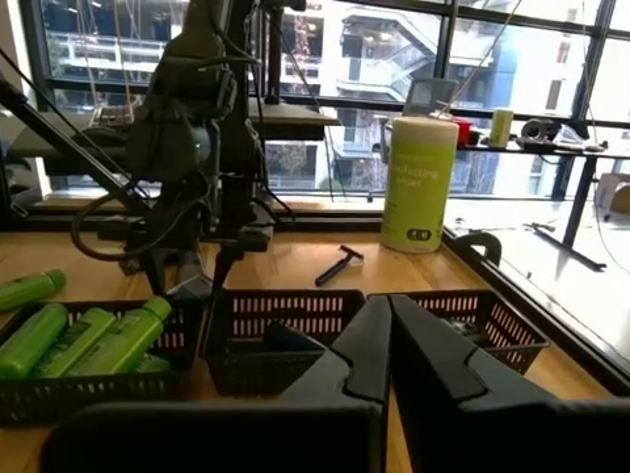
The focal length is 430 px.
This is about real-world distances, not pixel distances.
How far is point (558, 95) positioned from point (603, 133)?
2.412 ft

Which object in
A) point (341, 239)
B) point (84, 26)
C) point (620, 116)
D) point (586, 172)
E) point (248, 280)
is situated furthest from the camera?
point (620, 116)

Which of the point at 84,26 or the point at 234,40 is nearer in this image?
the point at 234,40

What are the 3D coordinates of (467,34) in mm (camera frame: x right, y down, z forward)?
(1287, -1693, 3461)

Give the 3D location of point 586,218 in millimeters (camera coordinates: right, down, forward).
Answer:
(2389, -156, 3533)

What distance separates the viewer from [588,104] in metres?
3.761

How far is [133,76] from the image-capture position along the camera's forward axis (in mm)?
3375

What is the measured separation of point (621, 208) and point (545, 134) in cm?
192.4

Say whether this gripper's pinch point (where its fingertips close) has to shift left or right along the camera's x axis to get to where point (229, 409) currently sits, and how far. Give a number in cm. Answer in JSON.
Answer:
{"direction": "left", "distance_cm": 2.8}

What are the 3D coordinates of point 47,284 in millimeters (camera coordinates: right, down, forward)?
(-301, 54, 508)

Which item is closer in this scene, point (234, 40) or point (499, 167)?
point (234, 40)

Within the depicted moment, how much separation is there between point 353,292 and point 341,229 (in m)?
0.332

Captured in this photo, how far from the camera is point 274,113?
1.285m

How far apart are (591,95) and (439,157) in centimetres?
412.1

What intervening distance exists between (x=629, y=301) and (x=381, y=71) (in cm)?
247.8

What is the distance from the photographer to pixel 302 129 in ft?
4.031

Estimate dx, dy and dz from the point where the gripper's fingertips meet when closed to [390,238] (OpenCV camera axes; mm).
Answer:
(107, -15, 598)

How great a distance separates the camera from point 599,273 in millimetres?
2675

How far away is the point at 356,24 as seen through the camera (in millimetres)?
3376

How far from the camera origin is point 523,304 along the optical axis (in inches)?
20.94

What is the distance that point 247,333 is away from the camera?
1.479 feet

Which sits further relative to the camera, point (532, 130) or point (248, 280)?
point (532, 130)

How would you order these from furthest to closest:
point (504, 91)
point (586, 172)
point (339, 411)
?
point (504, 91)
point (586, 172)
point (339, 411)

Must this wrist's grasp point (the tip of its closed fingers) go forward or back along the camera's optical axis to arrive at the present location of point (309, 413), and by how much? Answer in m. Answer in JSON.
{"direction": "back", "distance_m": 0.073}

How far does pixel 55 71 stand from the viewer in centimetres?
332.4

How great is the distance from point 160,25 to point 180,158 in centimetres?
340.5

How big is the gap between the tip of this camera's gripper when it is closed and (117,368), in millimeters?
306
